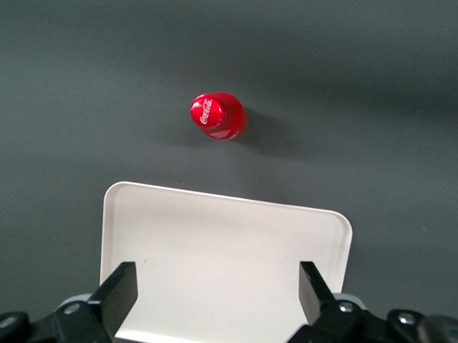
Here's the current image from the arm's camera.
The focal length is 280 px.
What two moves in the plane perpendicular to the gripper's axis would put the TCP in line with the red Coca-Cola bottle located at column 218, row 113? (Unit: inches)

left by 0.1 inches / up by 3.6 inches

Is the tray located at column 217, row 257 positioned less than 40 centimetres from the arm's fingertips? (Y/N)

Y

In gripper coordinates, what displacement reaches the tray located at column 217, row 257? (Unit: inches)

left by 0.6 inches / down by 4.6 inches / forward by 10.5 inches

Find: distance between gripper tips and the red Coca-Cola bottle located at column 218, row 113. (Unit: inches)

approx. 4.9 inches

